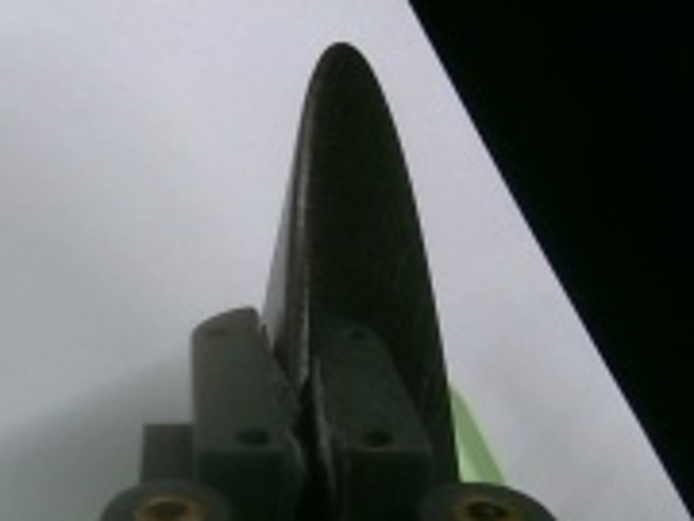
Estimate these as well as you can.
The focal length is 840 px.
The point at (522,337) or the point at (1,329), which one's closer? The point at (1,329)
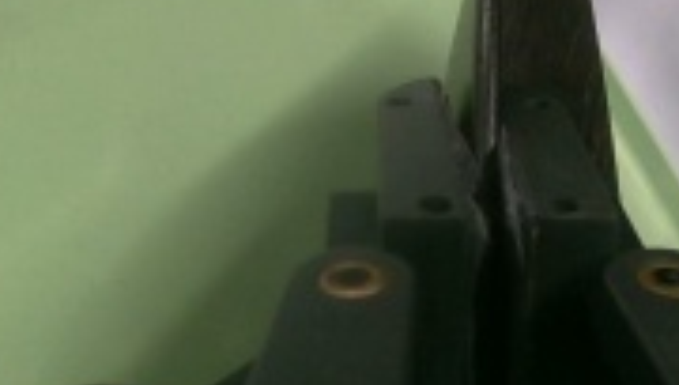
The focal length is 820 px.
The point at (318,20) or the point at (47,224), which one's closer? The point at (47,224)
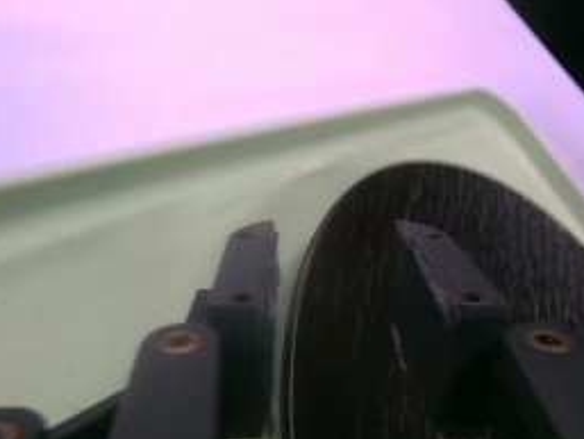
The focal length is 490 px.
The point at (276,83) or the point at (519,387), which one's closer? The point at (519,387)
